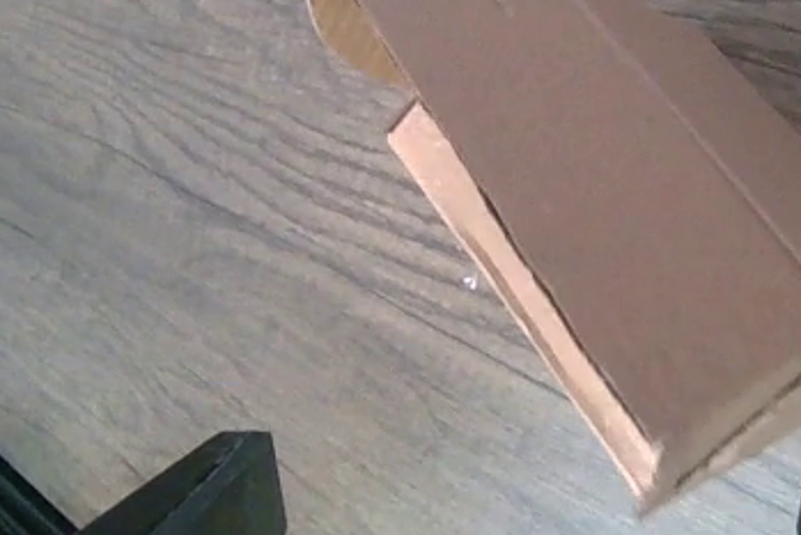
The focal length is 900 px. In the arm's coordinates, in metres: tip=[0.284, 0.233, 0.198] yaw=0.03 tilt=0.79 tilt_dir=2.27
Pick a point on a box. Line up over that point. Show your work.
Box: at (698, 276)
Going straight down, the gripper lands at: (677, 440)
Offset right in the picture: about -0.005 m (measured in the arm's xy plane; from this camera angle, the point appears right of the landing spot)
Offset up in the picture: about 0.023 m
Picture right, in the arm's axes = (cos(yaw), sin(yaw)) = (cos(0.03), sin(0.03)) = (1.000, 0.030)
Picture up, in the arm's axes = (-sin(yaw), cos(yaw)) = (-0.030, 1.000)
Move = offset right * picture right + offset up * picture up = -0.005 * (1.000, 0.030) + 0.023 * (-0.030, 1.000) = (-0.006, 0.023) m
Target = tip + move = (0.284, 0.233) + (-0.006, 0.023) = (0.278, 0.256) m
Length of the move = sqrt((-0.006)^2 + 0.023^2) = 0.024 m
Lined up before moving (within 0.02 m)? 0.024 >= 0.02, so no
